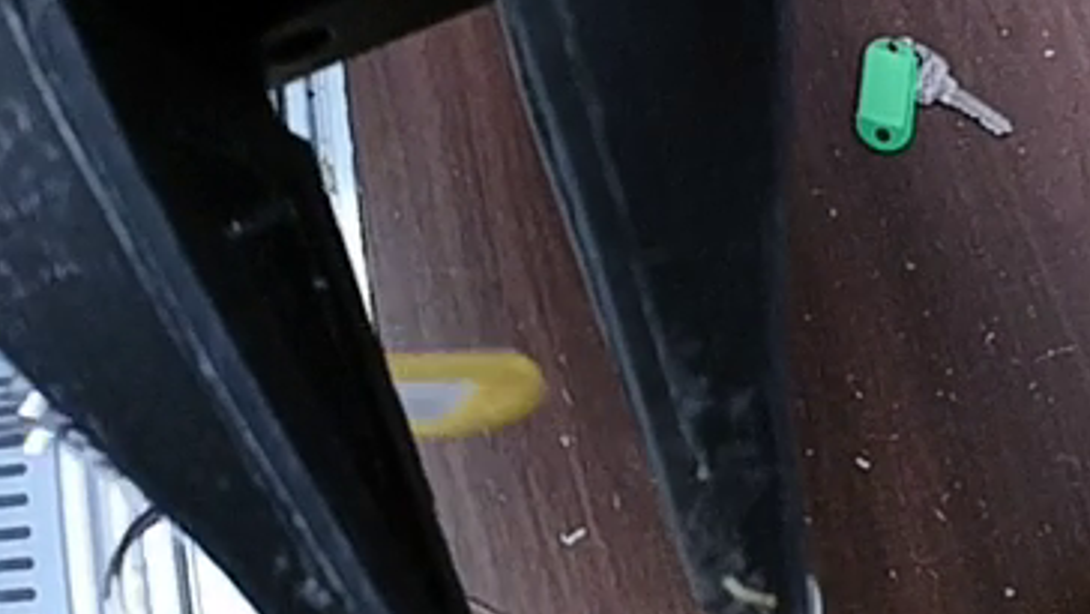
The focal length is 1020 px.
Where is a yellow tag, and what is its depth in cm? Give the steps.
Pixel: (459, 393)
Opposite edges: (467, 354), (467, 435)
Size in the image = 435 − 354 = 81 px
Real size ≈ 2.7 cm
Distance = focal length × real size ÷ size in the image = 1020 × 2.7 ÷ 81 = 34.0 cm
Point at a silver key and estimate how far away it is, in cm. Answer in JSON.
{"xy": [938, 88], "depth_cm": 37.2}
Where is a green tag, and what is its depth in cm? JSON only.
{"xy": [884, 109], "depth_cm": 36.6}
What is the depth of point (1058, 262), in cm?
35.2
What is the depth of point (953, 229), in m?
0.36
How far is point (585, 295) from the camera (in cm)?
35.0
